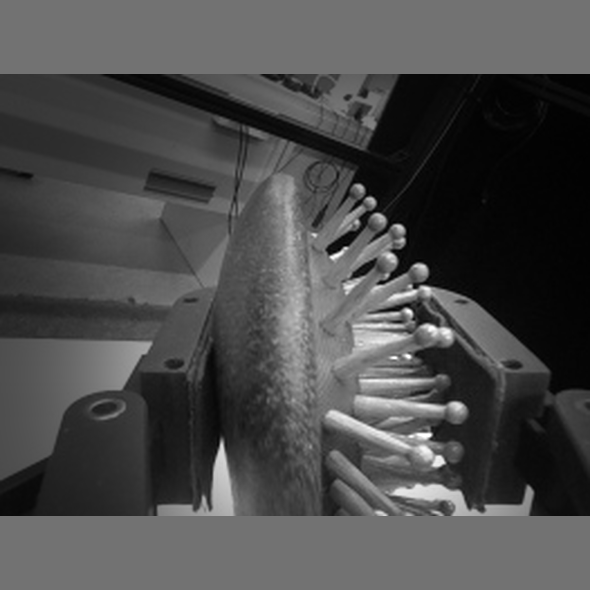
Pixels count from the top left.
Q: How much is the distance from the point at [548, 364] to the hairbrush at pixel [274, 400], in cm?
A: ~131.7 cm
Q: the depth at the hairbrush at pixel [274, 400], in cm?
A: ~7.5 cm
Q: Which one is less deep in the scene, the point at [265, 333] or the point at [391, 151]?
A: The point at [265, 333]
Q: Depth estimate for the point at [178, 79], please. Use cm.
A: ~90.9 cm
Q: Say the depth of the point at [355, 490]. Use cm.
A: ~8.6 cm
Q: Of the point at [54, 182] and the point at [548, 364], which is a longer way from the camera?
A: The point at [54, 182]
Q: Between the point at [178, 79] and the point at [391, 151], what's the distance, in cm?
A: ~64.1 cm
